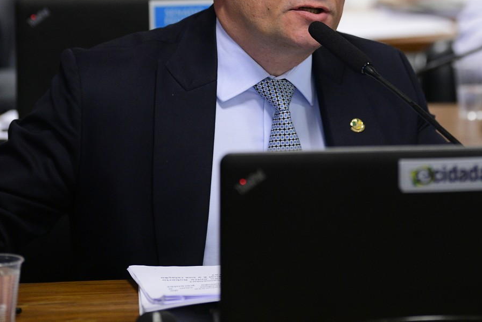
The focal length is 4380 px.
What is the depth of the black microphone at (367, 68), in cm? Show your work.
Edge pixels: (309, 24), (460, 143)
Physical size parallel to the image plane ~ 23.8 cm
Size in the image = sqrt((460 - 309)**2 + (143 - 24)**2) = 192 px
Depth = focal length * physical size / size in the image = 4380 * 23.8 / 192 = 542.9 cm
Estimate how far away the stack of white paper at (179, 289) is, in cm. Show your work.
Edge pixels: (127, 269), (220, 269)
Physical size parallel to the image plane ~ 11.2 cm
Size in the image = 220 - 127 = 93 px
Depth = focal length * physical size / size in the image = 4380 * 11.2 / 93 = 527.5 cm
